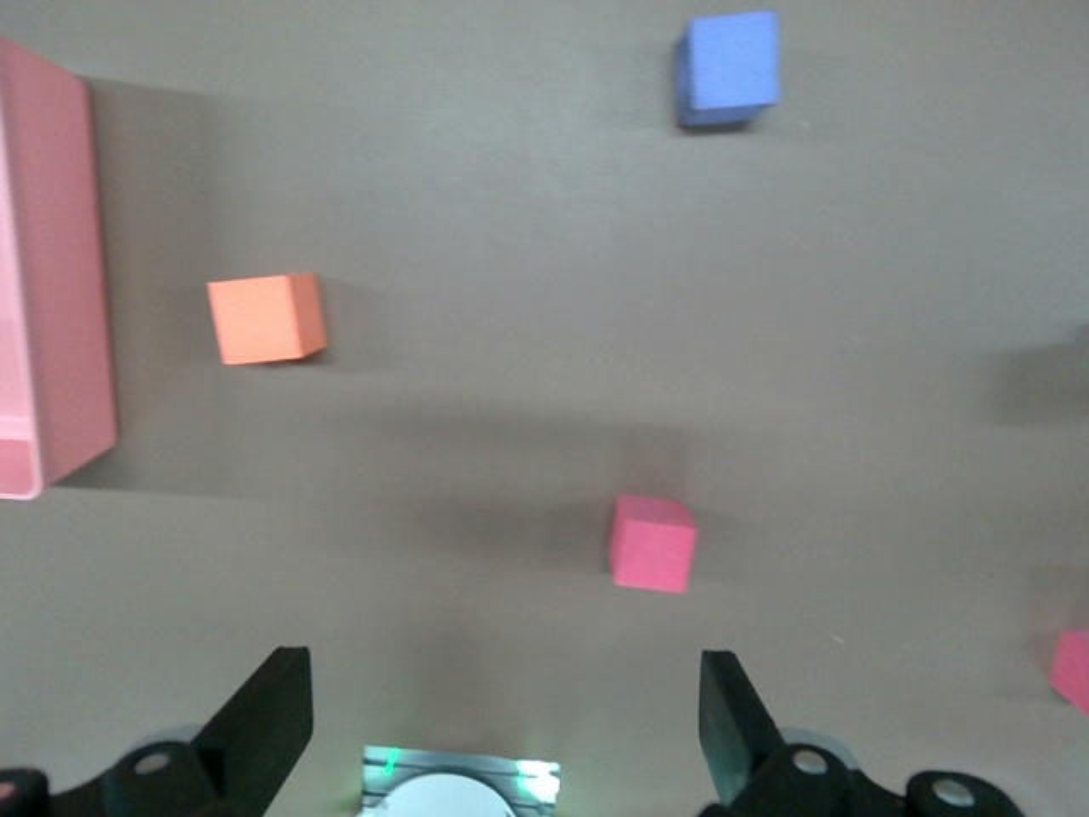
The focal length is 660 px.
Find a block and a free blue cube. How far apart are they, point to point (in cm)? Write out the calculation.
Block: pixel (269, 319), depth ≈ 49.2 cm
Free blue cube: pixel (727, 51), depth ≈ 44.8 cm
Offset in the image plane ≈ 37.5 cm
Depth offset = 49.2 − 44.8 = 4.4 cm
Straight-line distance = √(offset in the image plane² + depth offset²) = √(37.5² + 4.4²) = 37.8 cm
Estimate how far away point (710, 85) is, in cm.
45.4
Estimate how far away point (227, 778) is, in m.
0.113
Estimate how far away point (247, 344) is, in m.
0.496
